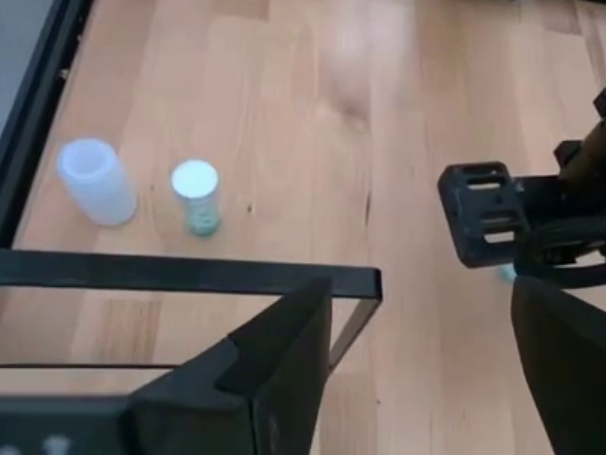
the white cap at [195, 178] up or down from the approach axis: down
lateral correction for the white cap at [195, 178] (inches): left 5
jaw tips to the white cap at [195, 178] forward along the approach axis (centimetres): 18
